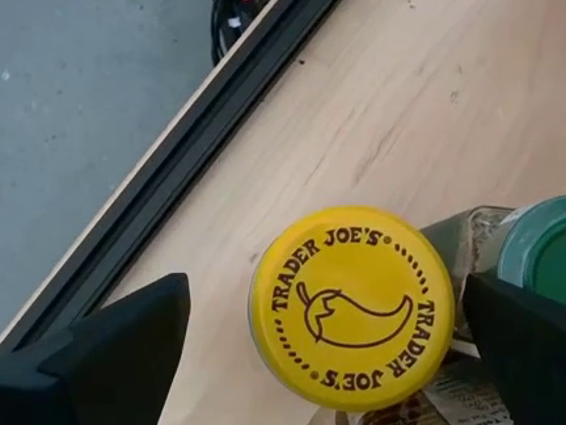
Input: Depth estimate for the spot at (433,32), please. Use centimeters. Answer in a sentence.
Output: Relative to the camera, the spot at (433,32) sits at a depth of 22 cm.
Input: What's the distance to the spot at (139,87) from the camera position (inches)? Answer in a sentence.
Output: The spot at (139,87) lies at roughly 42 in from the camera.
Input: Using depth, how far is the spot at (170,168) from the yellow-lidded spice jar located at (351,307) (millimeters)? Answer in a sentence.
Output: The real-world distance between the spot at (170,168) and the yellow-lidded spice jar located at (351,307) is approximately 128 mm.
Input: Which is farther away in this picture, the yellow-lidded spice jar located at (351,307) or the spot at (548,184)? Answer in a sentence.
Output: Of the two, the yellow-lidded spice jar located at (351,307) and the spot at (548,184), the farther is the spot at (548,184).
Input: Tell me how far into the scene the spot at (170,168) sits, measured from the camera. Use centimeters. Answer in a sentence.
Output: In camera coordinates, the spot at (170,168) has a depth of 19 cm.
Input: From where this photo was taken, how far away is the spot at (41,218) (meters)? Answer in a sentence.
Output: The spot at (41,218) lies at roughly 1.03 m from the camera.
